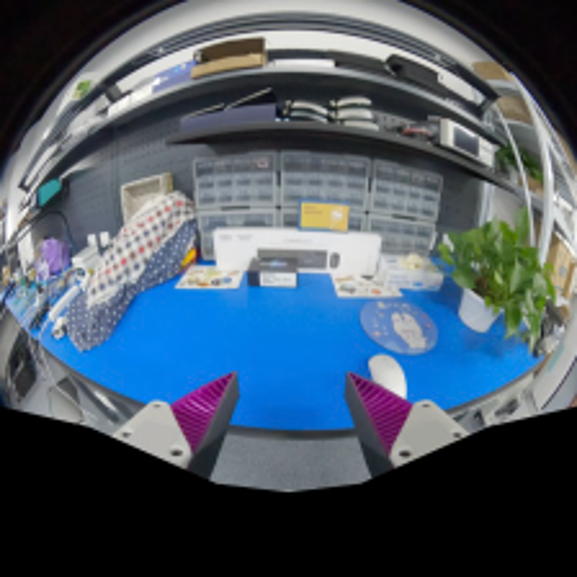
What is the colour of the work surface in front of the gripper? The work surface is bright blue.
What's the distance to the white mouse at (387, 374) from the camera position? I need it in inches. Digits only. 13.8
How far does the camera sit from the spot at (130, 264)? I need it in inches. Digits only. 22.4
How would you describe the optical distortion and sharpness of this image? The image has strong fisheye distortion with dark corners, and its fine details are somewhat blurry.
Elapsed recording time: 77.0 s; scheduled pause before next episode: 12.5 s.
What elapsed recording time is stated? The stated elapsed recording time is 77.0 s.
Compute the depth of the blue mat at (271, 349) in camera coordinates. I need it in inches. Digits only. 17.8
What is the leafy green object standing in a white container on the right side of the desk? A potted plant
